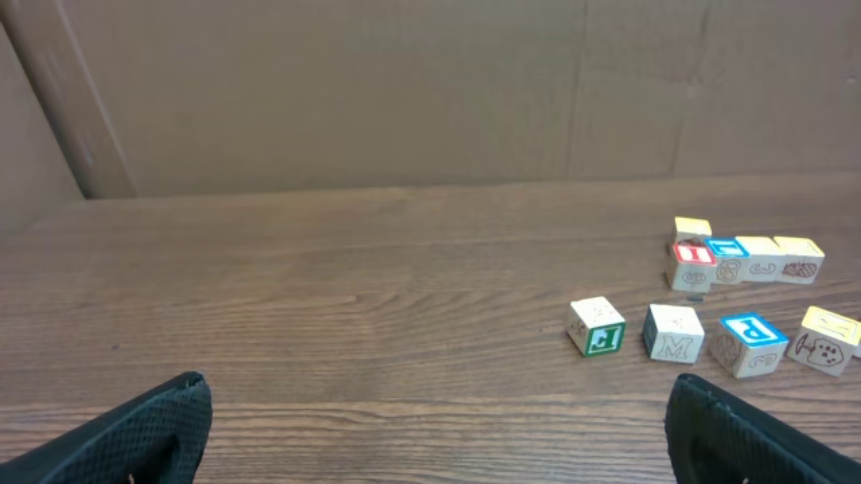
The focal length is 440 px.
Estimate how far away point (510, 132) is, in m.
0.58
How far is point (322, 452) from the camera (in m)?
0.27
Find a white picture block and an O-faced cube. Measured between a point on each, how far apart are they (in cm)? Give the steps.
White picture block: at (674, 334), depth ≈ 29.9 cm
O-faced cube: at (748, 343), depth ≈ 28.5 cm
Gap in the image plane ≈ 4.2 cm
Depth gap = 29.9 - 28.5 = 1.4 cm
Total distance = √(gap in the image plane² + depth gap²) = √(4.2² + 1.4²) = 4.4 cm
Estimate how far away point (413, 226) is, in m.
0.51
